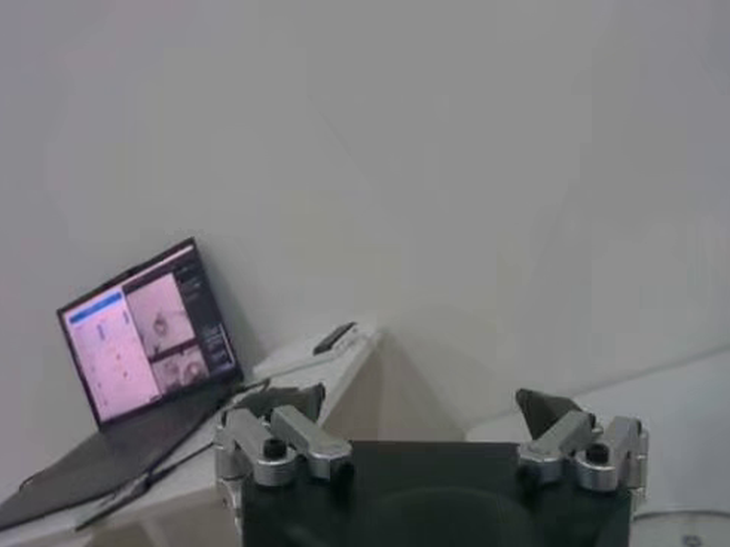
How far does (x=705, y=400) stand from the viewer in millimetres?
534

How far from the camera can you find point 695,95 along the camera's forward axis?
1.834 ft

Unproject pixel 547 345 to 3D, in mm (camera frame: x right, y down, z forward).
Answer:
(264, 104, 686)

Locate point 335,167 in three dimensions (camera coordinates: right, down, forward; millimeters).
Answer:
(-43, -159, 747)

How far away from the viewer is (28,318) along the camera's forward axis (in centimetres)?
106.2

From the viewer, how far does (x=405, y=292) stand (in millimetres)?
749

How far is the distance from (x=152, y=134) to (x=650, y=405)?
0.859 m

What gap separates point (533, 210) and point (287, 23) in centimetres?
44.6

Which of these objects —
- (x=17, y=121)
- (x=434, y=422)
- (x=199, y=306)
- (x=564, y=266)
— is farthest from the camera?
(x=17, y=121)

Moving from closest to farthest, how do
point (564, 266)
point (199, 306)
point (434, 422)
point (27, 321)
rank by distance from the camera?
point (564, 266)
point (434, 422)
point (199, 306)
point (27, 321)

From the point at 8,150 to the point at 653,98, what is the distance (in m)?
1.103

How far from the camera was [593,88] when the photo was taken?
0.597m

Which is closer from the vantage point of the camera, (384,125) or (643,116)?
(643,116)

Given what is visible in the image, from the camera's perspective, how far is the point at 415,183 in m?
0.707

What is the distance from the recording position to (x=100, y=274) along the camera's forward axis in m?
0.967

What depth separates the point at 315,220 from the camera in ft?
2.555

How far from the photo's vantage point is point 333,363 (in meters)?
0.692

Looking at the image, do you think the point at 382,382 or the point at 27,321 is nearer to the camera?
the point at 382,382

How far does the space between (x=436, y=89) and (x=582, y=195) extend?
24.3 centimetres

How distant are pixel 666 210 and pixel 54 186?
103.1 centimetres

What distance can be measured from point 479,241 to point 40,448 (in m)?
1.092

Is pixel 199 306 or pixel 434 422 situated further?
pixel 199 306

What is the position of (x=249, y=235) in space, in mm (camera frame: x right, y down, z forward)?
(-190, -62, 830)
